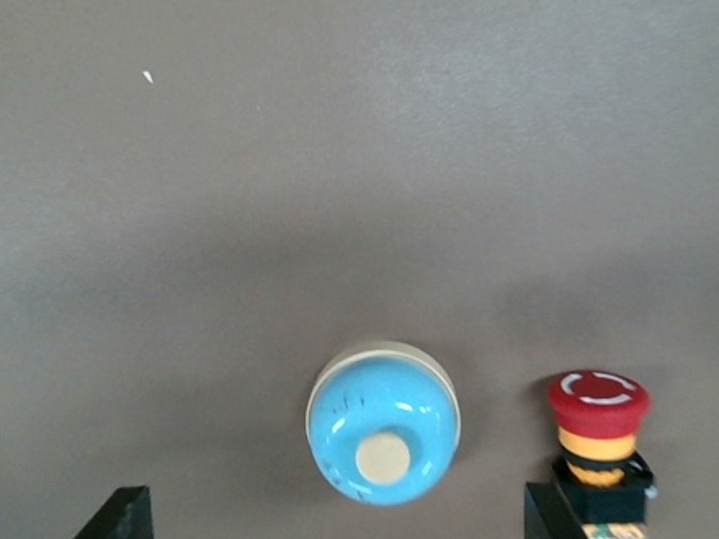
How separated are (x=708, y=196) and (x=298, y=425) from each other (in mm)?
196

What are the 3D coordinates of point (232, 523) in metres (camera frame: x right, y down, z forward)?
(-0.057, 0.115, 0.286)

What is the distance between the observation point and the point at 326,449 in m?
0.242

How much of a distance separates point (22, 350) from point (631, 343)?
26.2cm

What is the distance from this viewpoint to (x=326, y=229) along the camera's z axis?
261 mm

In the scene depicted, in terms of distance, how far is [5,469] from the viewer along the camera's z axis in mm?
288

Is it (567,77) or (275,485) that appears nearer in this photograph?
(567,77)

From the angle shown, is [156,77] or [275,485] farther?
[275,485]

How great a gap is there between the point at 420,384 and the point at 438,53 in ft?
0.424

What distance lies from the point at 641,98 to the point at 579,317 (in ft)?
0.300

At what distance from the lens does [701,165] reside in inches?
9.76

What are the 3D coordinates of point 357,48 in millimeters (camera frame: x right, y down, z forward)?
(-1, -87, 248)

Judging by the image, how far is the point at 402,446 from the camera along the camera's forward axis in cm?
23.2

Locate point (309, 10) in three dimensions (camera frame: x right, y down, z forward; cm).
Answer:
(-1.9, -10.1, 24.6)

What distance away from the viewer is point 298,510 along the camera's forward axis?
11.17 inches

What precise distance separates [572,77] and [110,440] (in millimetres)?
249

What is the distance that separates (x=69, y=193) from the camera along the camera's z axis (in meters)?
0.265

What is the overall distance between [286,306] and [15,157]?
12.7 cm

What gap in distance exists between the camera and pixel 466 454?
27.5 centimetres

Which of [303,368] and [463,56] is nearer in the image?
[463,56]

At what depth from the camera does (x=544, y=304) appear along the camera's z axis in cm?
26.1
